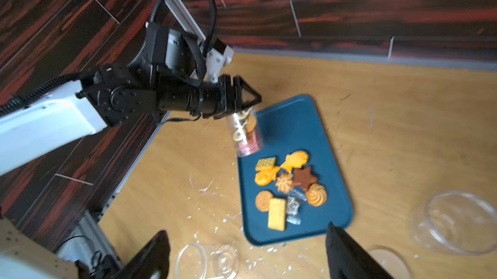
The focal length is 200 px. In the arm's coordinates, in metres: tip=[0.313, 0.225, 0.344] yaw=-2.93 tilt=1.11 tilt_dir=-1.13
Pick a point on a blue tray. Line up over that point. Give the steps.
Blue tray: at (290, 123)
Where the gripper would land: (325, 263)
Offset right in the picture ≈ -0.025 m
Offset up in the picture ≈ 0.279 m
Picture right, in the arm's axes = (cos(yaw), sin(yaw)) = (cos(-2.93), sin(-2.93)) = (-0.978, -0.210)
Picture up, in the arm's axes = (-sin(yaw), cos(yaw)) = (0.210, -0.978)
Move = offset right × picture right + offset up × picture up = -0.025 × (-0.978, -0.210) + 0.279 × (0.210, -0.978) = (0.083, -0.268) m
New position = tip + move = (0.313, 0.225) + (0.083, -0.268) = (0.396, -0.043) m
Distance to move = √(0.083² + (-0.268)²) = 0.281 m
Lined up to begin with (within 0.02 m)? 0.281 ≥ 0.02, so no
